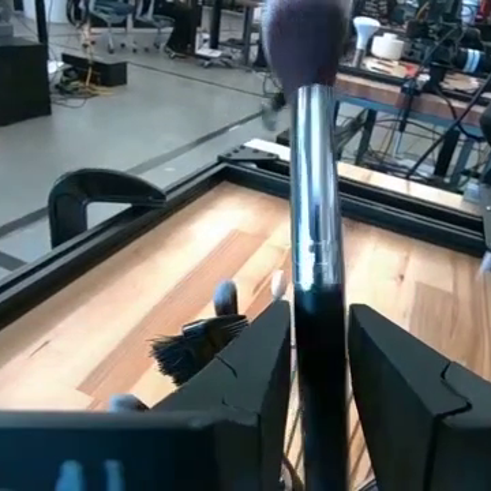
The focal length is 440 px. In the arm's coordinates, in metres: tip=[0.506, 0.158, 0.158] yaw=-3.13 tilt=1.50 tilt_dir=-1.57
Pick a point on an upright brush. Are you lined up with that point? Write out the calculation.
Upright brush: at (310, 205)
Going straight down, the gripper lands at: (327, 326)
Error right in the image ≈ -0.009 m
Error up in the image ≈ 0.005 m
Image right, in the arm's axes = (cos(yaw), sin(yaw)) = (cos(-3.13), sin(-3.13)) = (-1.000, -0.012)
Image up, in the arm's axes = (-sin(yaw), cos(yaw)) = (0.012, -1.000)
Move = error right * image right + error up * image up = -0.009 * (-1.000, -0.012) + 0.005 * (0.012, -1.000) = (0.009, -0.005) m
New position = tip + move = (0.506, 0.158) + (0.009, -0.005) = (0.515, 0.153) m
Length of the move = sqrt(0.009^2 + (-0.005)^2) = 0.010 m
Lined up (within 0.02 m)? 0.010 < 0.02, so yes
